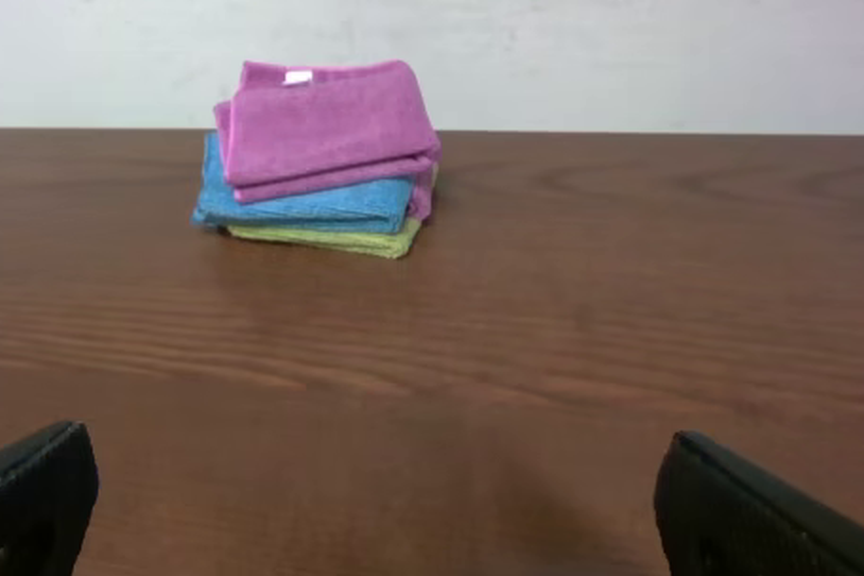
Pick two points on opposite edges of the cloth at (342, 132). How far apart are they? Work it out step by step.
Actual size ≈ 15.1 cm
Edge pixels: (219, 121), (437, 142)
Size in the image = √((437 - 219)² + (142 - 121)²) = 219 px
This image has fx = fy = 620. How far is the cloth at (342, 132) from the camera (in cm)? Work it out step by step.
Depth = focal length × actual size / size in the image = 620 × 15.1 / 219 = 42.7 cm
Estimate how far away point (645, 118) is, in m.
0.607
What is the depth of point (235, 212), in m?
0.427
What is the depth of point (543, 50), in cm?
59.0
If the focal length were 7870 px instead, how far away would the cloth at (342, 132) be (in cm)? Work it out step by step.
Depth = focal length × actual size / size in the image = 7870 × 15.1 / 219 = 542.6 cm
